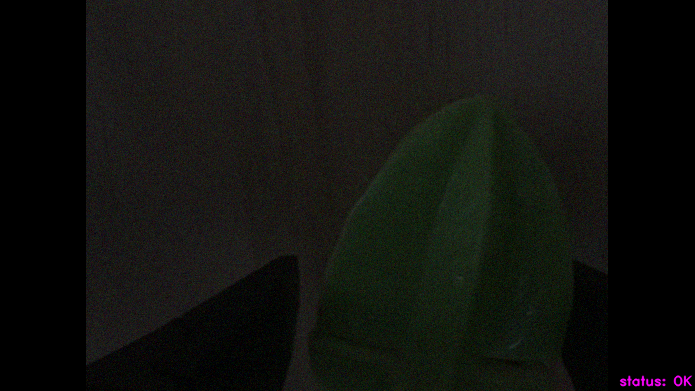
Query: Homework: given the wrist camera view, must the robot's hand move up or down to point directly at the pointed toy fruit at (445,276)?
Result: up
